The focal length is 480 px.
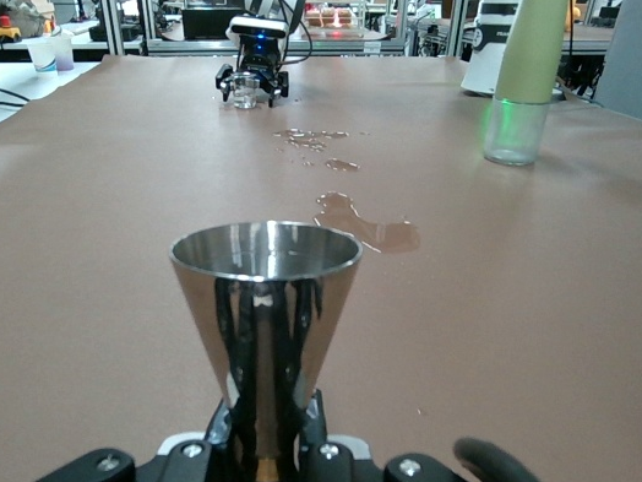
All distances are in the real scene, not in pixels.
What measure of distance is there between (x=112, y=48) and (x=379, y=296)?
152.5 cm

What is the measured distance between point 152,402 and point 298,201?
30.8 cm

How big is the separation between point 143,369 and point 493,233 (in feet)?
1.147

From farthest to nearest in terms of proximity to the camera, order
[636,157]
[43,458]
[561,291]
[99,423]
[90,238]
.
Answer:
[636,157] > [90,238] > [561,291] > [99,423] > [43,458]

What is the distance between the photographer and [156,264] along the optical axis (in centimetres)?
40.6

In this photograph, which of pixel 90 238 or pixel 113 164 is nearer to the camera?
pixel 90 238

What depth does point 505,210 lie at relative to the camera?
0.533 meters

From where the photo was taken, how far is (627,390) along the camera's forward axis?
0.293m

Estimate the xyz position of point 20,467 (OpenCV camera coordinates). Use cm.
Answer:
(-15.0, 11.3, 22.6)

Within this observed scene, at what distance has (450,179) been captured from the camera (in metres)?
0.612

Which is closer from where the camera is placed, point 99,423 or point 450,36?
point 99,423

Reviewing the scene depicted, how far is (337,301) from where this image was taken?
0.346 ft

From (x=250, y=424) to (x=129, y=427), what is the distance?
17.2 cm

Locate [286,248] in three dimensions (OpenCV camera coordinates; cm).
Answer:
(-1.0, 0.2, 13.0)

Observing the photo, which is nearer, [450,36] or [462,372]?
[462,372]

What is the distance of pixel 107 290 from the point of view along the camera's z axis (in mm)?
367

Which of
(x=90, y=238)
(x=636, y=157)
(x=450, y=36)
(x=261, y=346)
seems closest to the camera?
(x=261, y=346)

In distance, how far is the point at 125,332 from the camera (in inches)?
12.67

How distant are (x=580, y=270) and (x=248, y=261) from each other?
0.381m

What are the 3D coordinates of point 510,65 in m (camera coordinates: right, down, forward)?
(0.247, -0.229, 0.633)

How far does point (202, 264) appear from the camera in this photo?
11.9 cm

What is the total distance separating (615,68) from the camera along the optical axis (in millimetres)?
1774
